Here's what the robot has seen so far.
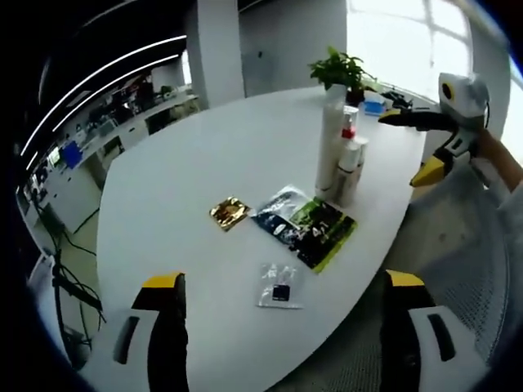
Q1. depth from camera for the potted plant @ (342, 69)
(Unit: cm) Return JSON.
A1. {"result_cm": 77.0}

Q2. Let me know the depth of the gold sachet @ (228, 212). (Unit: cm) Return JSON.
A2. {"result_cm": 31.4}

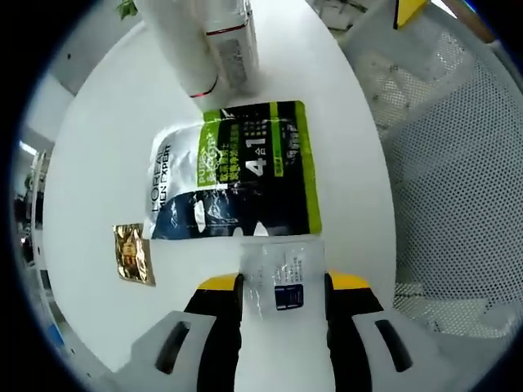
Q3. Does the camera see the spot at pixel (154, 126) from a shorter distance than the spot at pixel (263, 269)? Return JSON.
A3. {"result": false}

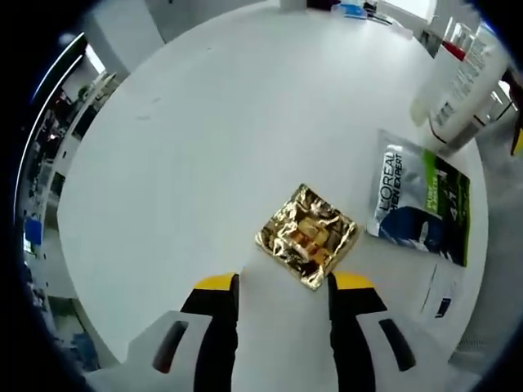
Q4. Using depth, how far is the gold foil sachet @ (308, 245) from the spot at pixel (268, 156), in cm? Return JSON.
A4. {"result_cm": 8.8}

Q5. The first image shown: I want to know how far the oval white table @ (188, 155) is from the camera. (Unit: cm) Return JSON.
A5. {"result_cm": 49.6}

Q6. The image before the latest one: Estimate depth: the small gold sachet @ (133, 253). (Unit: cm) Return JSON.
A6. {"result_cm": 12.6}

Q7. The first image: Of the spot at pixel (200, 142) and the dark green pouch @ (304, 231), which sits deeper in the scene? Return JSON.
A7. {"result": "spot at pixel (200, 142)"}

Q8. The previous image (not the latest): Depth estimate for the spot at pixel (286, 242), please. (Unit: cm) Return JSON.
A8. {"result_cm": 12.7}

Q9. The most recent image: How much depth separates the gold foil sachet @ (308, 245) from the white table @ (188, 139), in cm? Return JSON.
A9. {"result_cm": 4.6}

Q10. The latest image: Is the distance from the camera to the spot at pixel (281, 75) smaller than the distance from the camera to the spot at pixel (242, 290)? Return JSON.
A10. {"result": false}

